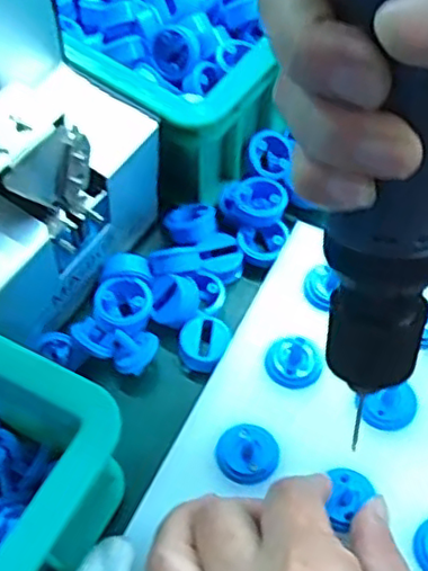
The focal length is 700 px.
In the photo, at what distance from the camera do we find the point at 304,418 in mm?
305

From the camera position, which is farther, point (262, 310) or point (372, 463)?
point (262, 310)

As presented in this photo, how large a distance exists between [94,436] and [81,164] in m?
0.12

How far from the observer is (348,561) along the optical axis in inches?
8.39

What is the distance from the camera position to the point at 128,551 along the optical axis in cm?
25.6

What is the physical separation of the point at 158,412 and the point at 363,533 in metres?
0.12

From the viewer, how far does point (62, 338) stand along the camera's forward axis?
329mm

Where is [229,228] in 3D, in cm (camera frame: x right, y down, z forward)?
(0.8, -3.1, 38.0)

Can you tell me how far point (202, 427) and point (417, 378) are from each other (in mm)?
99

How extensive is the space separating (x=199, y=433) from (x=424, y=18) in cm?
20.1

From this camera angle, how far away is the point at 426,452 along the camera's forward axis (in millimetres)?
297

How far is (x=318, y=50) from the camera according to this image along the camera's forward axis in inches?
6.86

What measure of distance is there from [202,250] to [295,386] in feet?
0.31

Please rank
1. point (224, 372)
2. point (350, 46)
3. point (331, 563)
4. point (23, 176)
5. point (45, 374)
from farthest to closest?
point (224, 372) > point (23, 176) > point (45, 374) > point (331, 563) > point (350, 46)

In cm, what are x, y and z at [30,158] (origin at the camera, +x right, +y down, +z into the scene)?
(-7.2, -5.0, 28.0)

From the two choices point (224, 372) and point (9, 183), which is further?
point (224, 372)

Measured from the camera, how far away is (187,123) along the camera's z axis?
1.061 ft

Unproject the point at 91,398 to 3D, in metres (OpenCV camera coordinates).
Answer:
(-0.044, 0.040, 0.249)

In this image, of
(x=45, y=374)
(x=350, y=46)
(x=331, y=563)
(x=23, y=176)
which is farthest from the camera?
(x=23, y=176)

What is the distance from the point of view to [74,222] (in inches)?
11.87

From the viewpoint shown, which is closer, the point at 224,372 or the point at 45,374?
the point at 45,374

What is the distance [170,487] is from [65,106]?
182 mm

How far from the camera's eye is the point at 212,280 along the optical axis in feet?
1.17
